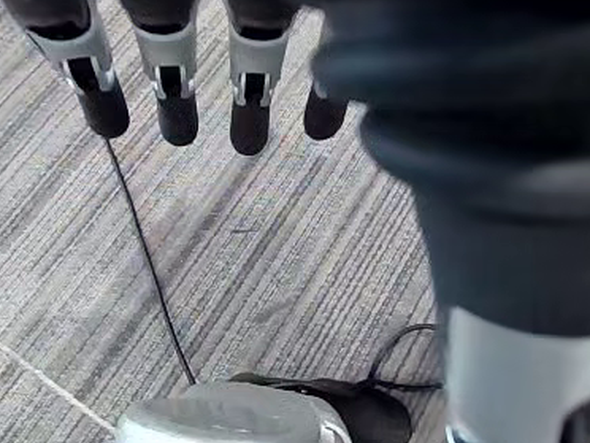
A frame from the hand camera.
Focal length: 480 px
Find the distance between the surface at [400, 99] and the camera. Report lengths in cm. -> 6.5 cm
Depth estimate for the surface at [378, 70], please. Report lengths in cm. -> 6.3 cm
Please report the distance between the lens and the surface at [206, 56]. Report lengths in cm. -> 63.5 cm
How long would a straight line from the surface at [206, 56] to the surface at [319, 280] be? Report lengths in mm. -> 335 mm
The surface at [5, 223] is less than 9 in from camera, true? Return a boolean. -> False
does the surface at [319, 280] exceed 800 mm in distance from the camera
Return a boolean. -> False
